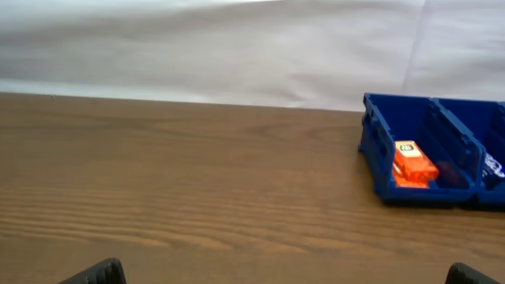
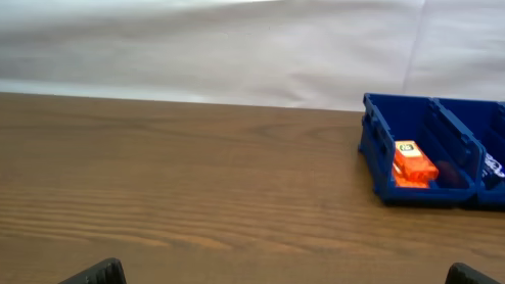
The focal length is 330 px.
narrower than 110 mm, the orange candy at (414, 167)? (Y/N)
Y.

